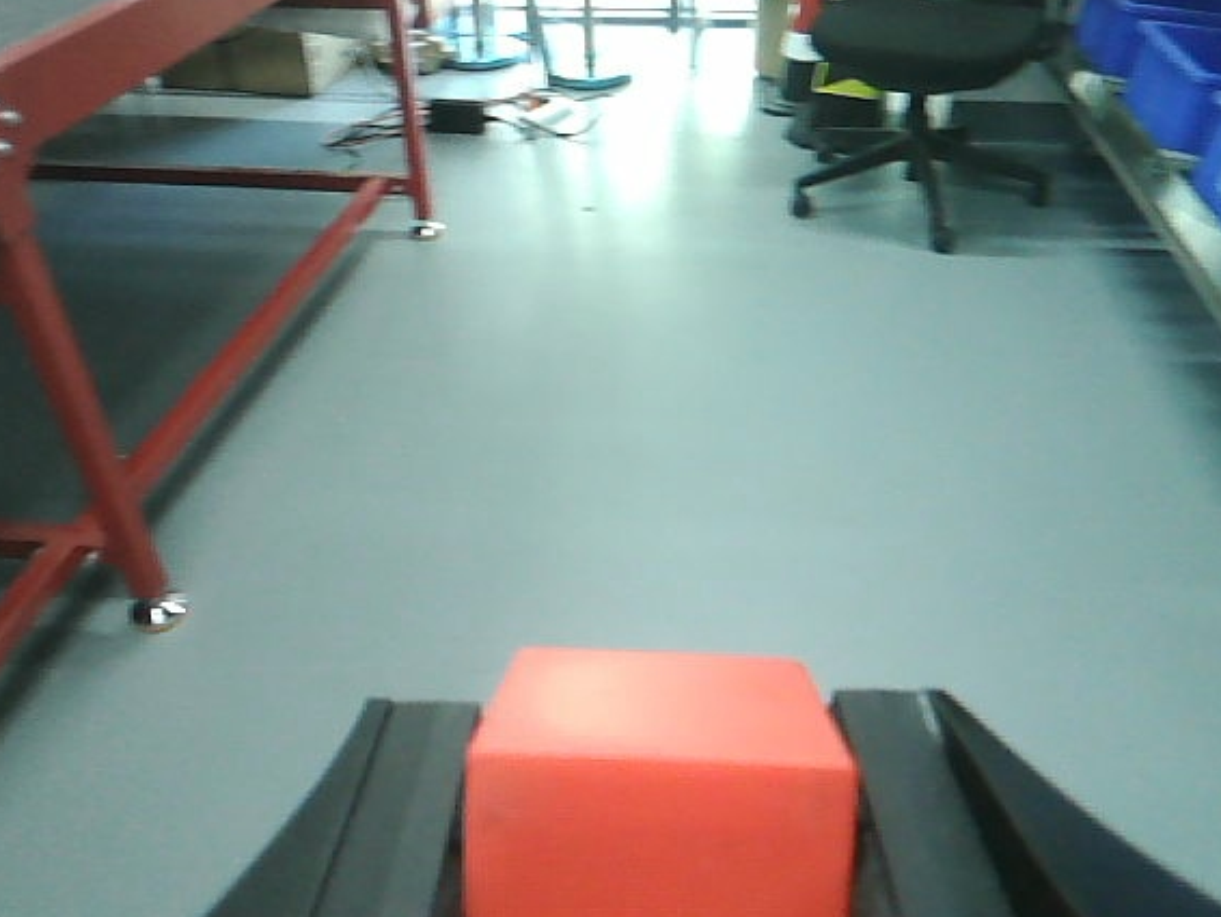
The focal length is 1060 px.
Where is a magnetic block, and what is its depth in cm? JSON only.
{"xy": [665, 801], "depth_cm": 9.2}
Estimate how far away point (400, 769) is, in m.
0.10
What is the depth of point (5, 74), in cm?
116.4
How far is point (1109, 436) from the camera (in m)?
1.88
